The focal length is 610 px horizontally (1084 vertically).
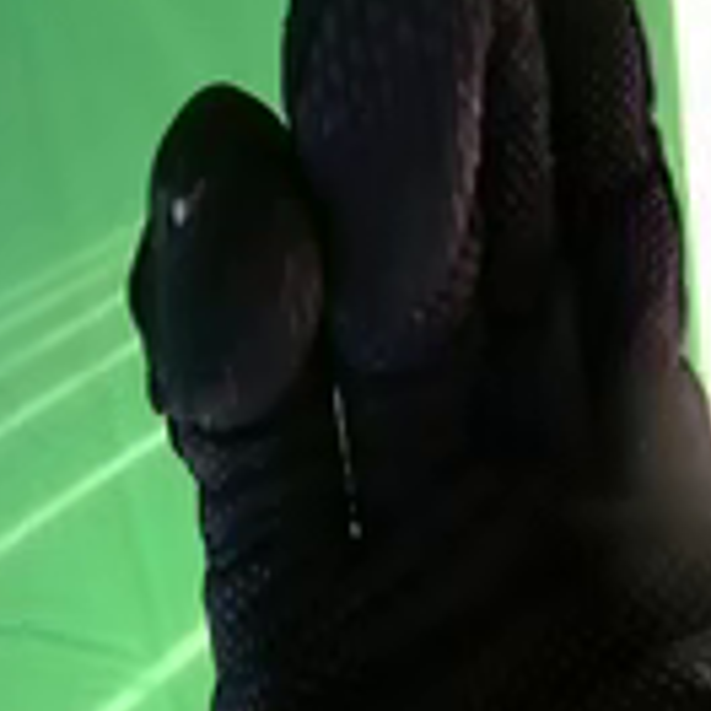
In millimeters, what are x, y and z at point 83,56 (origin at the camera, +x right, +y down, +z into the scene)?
(-291, -185, 707)

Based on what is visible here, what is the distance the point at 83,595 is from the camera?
2.524ft

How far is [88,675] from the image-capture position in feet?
2.569

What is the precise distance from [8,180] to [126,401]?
0.178m

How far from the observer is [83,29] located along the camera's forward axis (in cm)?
70.4

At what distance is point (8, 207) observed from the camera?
70.4 cm

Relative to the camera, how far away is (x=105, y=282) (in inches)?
28.95

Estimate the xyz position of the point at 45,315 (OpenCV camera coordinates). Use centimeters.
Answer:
(-33.2, -2.7, 72.7)

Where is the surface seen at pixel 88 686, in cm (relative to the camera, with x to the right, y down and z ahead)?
(-30.3, 21.5, 78.4)

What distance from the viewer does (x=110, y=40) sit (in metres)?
0.713

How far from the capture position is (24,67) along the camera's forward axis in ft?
2.277

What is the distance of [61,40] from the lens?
700mm

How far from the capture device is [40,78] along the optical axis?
2.293 ft
